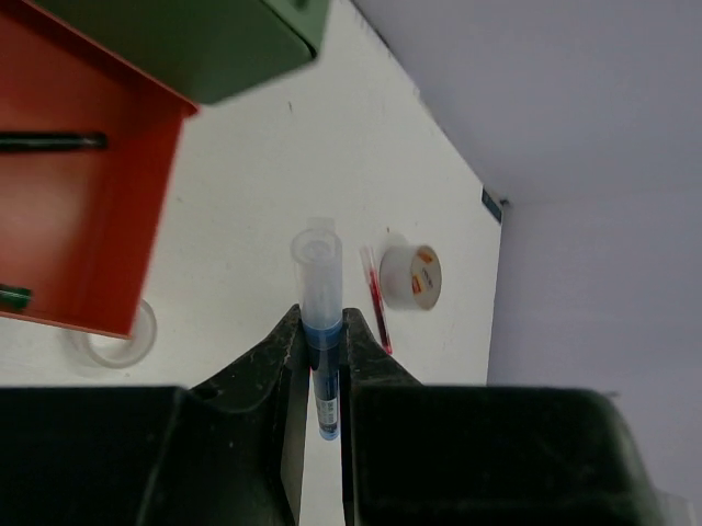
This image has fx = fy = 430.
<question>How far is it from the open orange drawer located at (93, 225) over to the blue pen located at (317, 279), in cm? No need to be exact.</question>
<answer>Approximately 16 centimetres</answer>
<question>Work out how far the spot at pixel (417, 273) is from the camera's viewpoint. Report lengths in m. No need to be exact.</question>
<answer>Approximately 0.60 metres</answer>
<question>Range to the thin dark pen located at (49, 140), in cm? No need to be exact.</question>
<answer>Approximately 20 centimetres</answer>
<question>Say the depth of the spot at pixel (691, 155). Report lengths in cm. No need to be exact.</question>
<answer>Approximately 67 centimetres</answer>
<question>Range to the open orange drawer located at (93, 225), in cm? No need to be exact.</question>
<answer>Approximately 22 centimetres</answer>
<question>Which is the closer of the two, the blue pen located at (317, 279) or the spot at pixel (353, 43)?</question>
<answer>The blue pen located at (317, 279)</answer>
